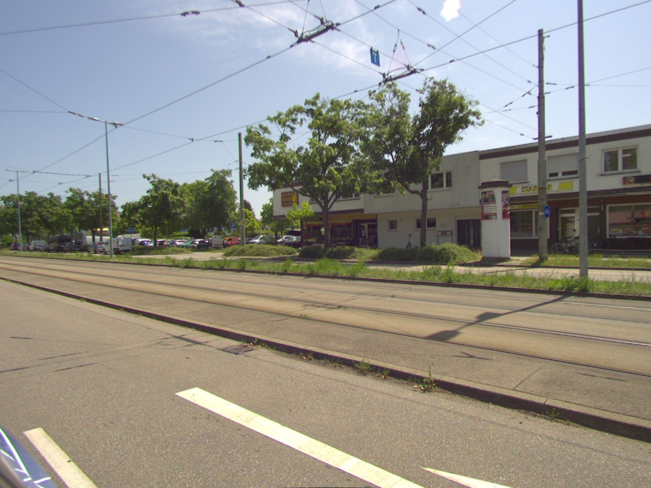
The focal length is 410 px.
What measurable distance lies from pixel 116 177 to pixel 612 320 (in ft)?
93.5

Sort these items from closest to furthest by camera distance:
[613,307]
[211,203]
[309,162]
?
[613,307], [309,162], [211,203]

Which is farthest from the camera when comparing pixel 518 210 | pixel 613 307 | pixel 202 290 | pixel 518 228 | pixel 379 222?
pixel 379 222

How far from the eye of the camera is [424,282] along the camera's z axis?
1173cm

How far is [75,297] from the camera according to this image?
38.6 ft

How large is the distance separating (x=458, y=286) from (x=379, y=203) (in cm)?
2310

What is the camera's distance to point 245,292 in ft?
38.6

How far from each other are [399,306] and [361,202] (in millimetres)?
27021

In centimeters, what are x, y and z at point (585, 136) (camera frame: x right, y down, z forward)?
(629, -252, 971)

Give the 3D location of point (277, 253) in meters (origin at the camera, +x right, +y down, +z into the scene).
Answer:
(-3.76, 0.78, 32.02)

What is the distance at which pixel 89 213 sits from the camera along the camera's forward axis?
62.3 meters

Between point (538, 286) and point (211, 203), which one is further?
point (211, 203)

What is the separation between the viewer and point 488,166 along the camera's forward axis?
2762 centimetres

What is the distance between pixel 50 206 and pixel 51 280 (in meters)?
68.9

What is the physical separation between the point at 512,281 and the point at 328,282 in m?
5.61

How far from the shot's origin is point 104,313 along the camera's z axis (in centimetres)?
929

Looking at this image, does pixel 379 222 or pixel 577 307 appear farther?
pixel 379 222

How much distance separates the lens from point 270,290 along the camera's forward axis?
1186cm

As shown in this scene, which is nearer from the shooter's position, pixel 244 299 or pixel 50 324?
pixel 50 324

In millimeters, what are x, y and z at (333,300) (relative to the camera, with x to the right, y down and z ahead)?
(210, 1309, 9737)

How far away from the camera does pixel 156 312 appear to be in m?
8.80

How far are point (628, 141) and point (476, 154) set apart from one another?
8531mm

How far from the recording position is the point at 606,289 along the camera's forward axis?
9.05 meters
